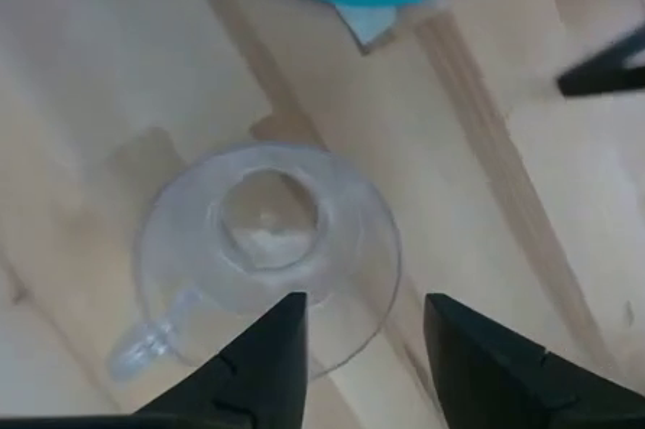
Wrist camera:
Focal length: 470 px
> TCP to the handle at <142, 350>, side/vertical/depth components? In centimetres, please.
left 9.8 centimetres; down 7.0 centimetres; forward 8.5 centimetres
